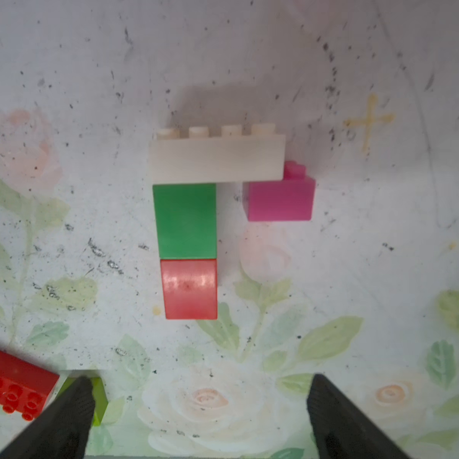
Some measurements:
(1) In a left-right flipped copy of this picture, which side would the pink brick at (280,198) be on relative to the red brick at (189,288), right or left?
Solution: left
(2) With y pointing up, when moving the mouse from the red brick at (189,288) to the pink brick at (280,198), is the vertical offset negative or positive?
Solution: positive
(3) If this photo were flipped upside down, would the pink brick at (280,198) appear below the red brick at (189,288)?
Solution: yes
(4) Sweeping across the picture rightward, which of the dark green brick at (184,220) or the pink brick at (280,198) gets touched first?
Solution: the dark green brick
